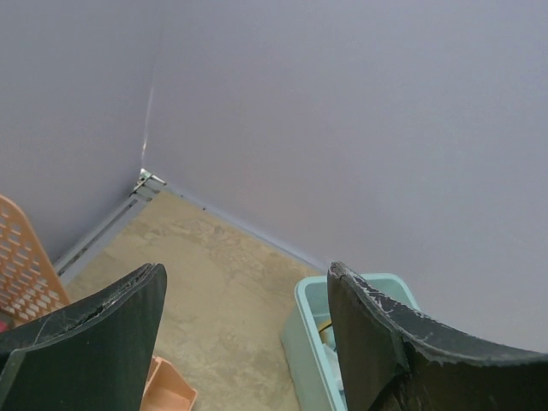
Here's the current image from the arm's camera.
With respect to the gripper, is the teal bin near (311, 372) located on the left or on the right?
=> right
Along the tool's pointing axis, how far past the tip is the teal bin, in millimeters?
=> 101
